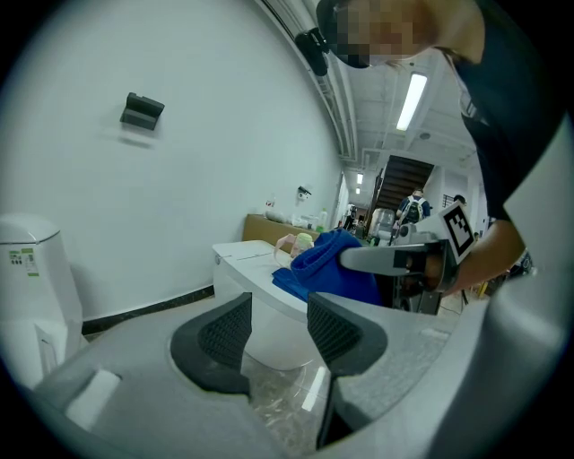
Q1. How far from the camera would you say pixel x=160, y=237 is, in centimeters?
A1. 57.0 cm.

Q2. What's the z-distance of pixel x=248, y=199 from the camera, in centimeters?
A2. About 107.3 cm from the camera.

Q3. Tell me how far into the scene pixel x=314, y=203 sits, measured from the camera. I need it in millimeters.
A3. Its depth is about 2429 mm.

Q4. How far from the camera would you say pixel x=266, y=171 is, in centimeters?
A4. The camera is 116.5 cm from pixel x=266, y=171.

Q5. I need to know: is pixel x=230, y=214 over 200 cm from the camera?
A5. no

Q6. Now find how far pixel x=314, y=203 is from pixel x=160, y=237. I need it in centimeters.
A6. Straight line: 227.4 cm.

